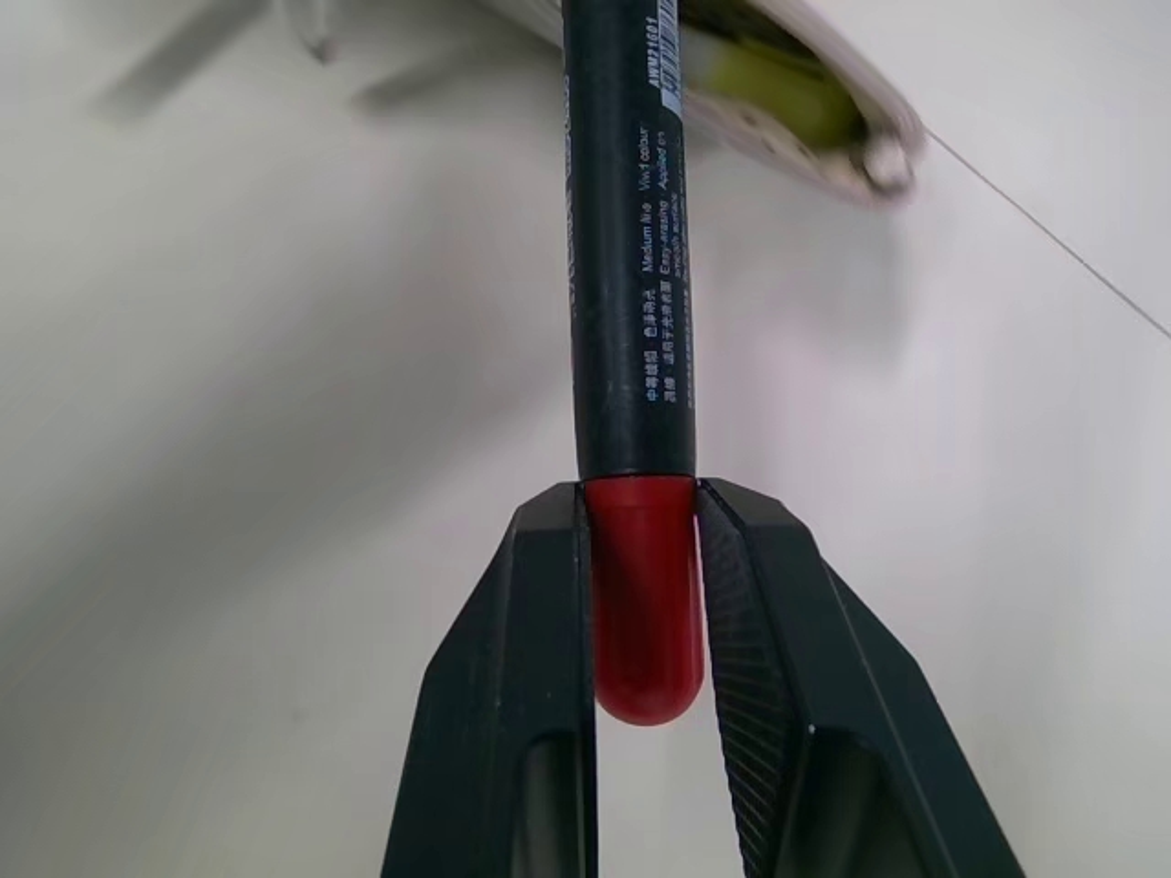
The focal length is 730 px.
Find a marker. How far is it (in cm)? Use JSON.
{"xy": [624, 90], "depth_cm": 10.1}
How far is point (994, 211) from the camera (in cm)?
29.4
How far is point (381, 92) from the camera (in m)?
0.226
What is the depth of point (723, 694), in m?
0.080
